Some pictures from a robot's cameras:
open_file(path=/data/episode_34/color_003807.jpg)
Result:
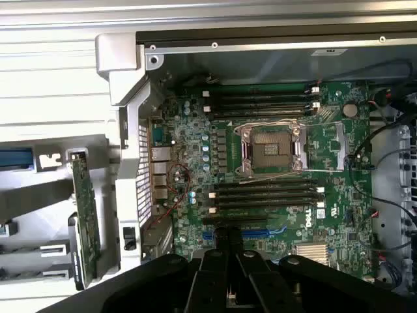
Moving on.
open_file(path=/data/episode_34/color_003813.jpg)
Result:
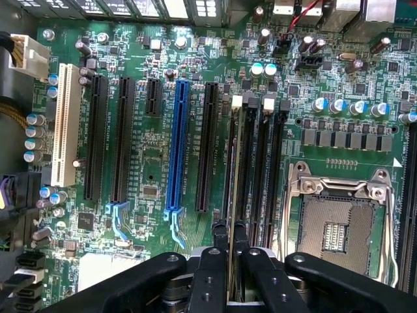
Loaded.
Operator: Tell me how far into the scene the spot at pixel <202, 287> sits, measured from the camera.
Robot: 80 mm
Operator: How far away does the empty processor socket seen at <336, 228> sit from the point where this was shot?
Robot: 180 mm
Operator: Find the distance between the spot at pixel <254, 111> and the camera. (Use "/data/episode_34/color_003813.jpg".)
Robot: 169 mm
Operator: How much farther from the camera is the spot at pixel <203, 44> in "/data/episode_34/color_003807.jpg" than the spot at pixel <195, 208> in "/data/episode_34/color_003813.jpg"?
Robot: 27 mm
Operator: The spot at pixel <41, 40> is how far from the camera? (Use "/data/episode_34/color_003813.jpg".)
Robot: 191 mm
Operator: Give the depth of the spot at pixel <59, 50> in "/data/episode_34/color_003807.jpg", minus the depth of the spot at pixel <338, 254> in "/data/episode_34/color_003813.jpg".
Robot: 193 mm
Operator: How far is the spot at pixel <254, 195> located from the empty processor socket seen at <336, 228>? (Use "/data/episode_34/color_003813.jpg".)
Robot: 63 mm
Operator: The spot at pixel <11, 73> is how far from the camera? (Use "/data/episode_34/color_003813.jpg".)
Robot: 181 mm
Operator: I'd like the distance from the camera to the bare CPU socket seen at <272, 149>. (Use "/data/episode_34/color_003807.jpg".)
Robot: 358 mm
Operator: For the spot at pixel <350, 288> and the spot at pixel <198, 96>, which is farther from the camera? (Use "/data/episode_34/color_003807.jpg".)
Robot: the spot at pixel <198, 96>
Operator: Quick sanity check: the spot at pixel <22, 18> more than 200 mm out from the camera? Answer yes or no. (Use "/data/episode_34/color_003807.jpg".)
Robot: yes
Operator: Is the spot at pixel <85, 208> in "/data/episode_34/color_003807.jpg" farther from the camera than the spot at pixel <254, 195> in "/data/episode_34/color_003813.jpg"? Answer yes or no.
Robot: yes
